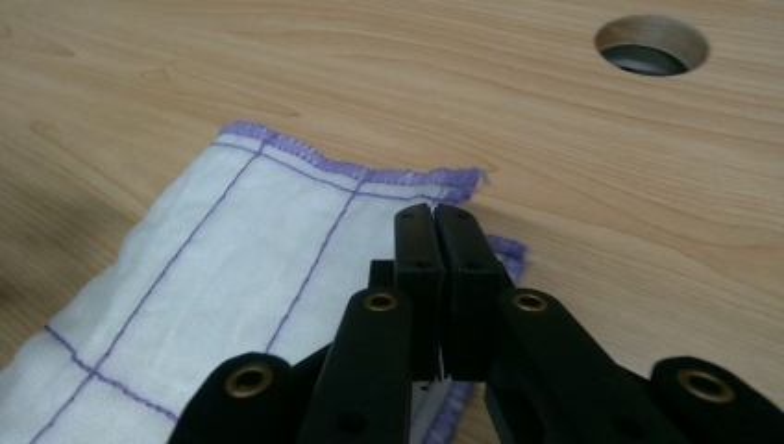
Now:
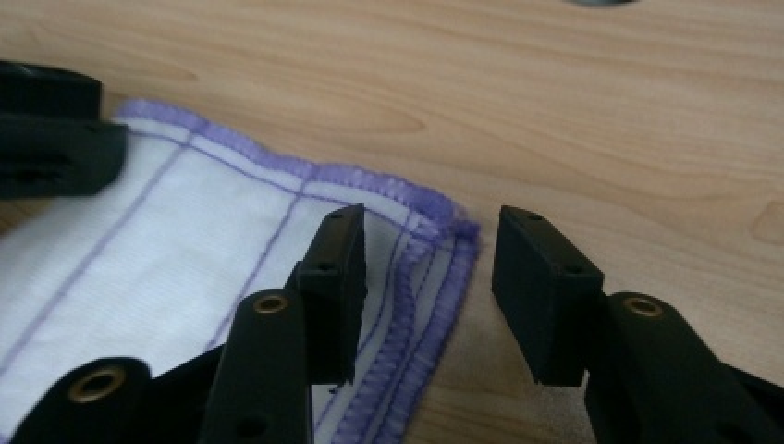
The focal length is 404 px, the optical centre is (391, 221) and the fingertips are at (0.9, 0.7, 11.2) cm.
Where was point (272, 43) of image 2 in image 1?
[364, 90]
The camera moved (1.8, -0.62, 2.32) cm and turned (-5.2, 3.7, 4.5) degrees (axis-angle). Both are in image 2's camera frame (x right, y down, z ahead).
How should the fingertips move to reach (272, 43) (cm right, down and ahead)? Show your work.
Same point in image 1: (364, 90)
Lens distortion: small
Corrected for the turn = (364, 90) rotated by (5.2, -3.7, -4.5) degrees = (324, 51)
Disparity in x = 324 - 272 = 52 px
Pixels from centre = 324 - 391 = -67 px
Depth = (focal length * move right - pixels from centre * move ahead) / disparity = (404 * 1.8 - (-67) * 2.32) / 52 = (727.2 - (-155.44)) / 52 = 882.64 / 52 = 17.0 cm
Right of the camera = (x - centre x) * depth / focal length = (272 - 391) * 17.0 / 404 = -5.0 cm
Down from the camera = (y - centre y) * depth / focal length = (43 - 221) * 17.0 / 404 = -7.5 cm
Offset = (right, down, depth) - fingertips = (-5.0, -7.5, 17.0) - (0.9, 0.7, 11.2) = (-5.9, -8.2, 5.8) cm
Between the fingers? no
